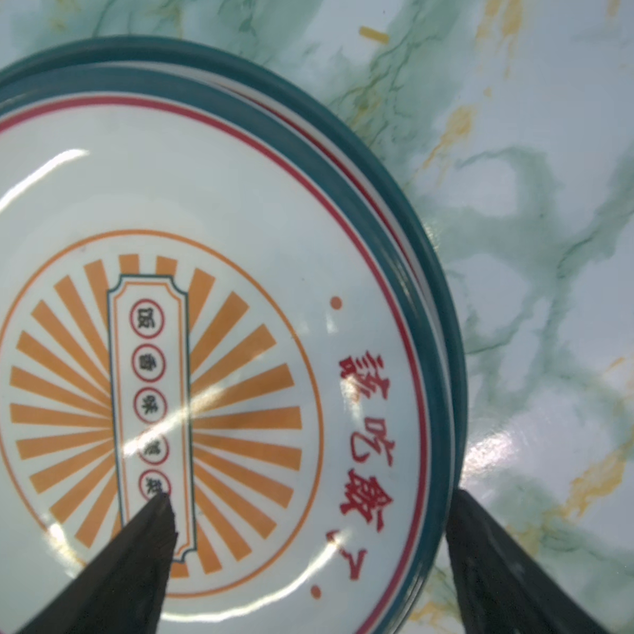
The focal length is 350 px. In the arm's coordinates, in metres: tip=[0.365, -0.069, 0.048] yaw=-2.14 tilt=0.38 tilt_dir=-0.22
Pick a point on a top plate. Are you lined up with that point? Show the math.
Top plate: pixel (137, 315)
Where the gripper would land: (308, 491)
Gap right in the image ≈ -0.051 m
Gap up in the image ≈ 0.047 m
Image right, in the arm's axes = (cos(yaw), sin(yaw)) = (cos(-2.14), sin(-2.14)) = (-0.539, -0.842)
Image up, in the arm's axes = (-sin(yaw), cos(yaw)) = (0.842, -0.539)
Move = gap right × image right + gap up × image up = -0.051 × (-0.539, -0.842) + 0.047 × (0.842, -0.539) = (0.067, 0.018) m
Target = tip + move = (0.365, -0.069) + (0.067, 0.018) = (0.432, -0.051) m
Length of the move = √(0.067² + 0.018²) = 0.069 m
Lined up (within 0.02 m)? 0.069 ≥ 0.02, so no
